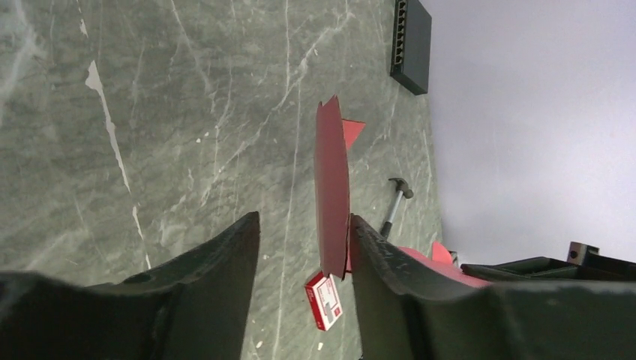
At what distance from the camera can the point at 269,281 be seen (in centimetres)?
36.4

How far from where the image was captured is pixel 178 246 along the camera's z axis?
28.8 cm

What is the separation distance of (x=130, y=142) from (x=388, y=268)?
0.249 m

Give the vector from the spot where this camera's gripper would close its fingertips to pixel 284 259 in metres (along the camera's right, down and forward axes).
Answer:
(-0.032, 0.074, 0.232)

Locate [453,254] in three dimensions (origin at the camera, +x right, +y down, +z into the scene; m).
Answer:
(0.333, 0.177, 0.788)

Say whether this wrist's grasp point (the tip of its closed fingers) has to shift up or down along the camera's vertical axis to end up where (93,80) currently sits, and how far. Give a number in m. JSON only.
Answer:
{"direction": "up", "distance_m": 0.094}

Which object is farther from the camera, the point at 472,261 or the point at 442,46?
the point at 472,261

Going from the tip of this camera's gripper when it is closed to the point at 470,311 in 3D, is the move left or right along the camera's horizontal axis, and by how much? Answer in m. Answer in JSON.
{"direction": "right", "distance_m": 0.025}

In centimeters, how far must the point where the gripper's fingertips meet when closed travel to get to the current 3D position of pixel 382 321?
7.9

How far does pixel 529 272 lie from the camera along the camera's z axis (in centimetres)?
24.4

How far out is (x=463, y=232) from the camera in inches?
29.97

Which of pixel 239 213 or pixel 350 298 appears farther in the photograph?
pixel 350 298

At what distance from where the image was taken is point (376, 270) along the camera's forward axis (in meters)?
0.084

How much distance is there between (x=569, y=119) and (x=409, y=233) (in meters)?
0.356

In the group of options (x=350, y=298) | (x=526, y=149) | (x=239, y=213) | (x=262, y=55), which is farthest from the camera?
(x=526, y=149)

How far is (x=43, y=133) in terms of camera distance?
0.719ft

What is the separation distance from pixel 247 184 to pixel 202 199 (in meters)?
0.053

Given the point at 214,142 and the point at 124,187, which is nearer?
the point at 124,187

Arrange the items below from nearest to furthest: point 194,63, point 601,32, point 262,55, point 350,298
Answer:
point 194,63 < point 262,55 < point 350,298 < point 601,32

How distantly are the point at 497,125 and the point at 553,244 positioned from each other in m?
0.265

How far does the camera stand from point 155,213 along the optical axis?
274 millimetres

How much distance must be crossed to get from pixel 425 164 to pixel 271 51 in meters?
0.424

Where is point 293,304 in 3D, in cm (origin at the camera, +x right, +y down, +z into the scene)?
(-2.9, 14.9, 39.2)

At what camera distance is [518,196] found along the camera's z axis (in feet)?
2.184

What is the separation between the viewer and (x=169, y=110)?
0.283 metres

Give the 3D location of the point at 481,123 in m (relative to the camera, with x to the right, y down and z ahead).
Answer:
(0.346, -0.124, 0.679)

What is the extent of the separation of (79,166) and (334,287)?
0.312 metres
